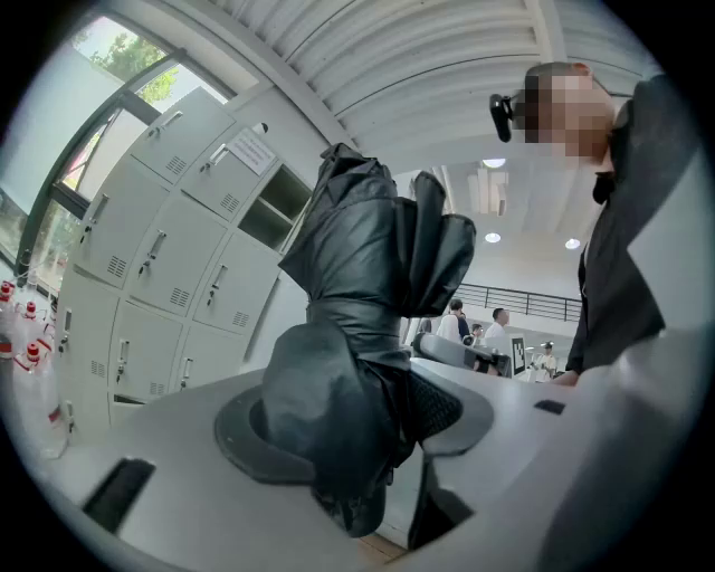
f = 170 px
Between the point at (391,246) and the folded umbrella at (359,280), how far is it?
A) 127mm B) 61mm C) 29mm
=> C
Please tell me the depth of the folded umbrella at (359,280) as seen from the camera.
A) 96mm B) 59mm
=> A
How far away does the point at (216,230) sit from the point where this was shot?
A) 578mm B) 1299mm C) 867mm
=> A
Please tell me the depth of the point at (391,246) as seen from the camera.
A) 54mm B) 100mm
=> B
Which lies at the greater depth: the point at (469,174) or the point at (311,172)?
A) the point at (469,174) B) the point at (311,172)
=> A
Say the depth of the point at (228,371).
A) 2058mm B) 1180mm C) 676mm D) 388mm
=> C
